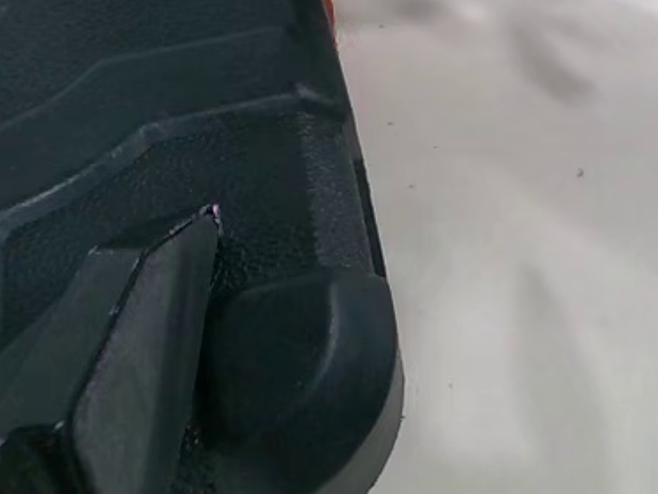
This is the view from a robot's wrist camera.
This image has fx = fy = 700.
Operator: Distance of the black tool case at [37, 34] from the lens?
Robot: Roughly 0.130 meters.
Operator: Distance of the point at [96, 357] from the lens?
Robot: Roughly 0.067 meters.
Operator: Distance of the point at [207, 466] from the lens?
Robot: Roughly 0.094 meters.
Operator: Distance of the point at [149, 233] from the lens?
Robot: Roughly 0.086 meters.
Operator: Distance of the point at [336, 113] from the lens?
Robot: Roughly 0.122 meters.
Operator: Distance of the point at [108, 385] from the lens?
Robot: Roughly 0.068 meters.
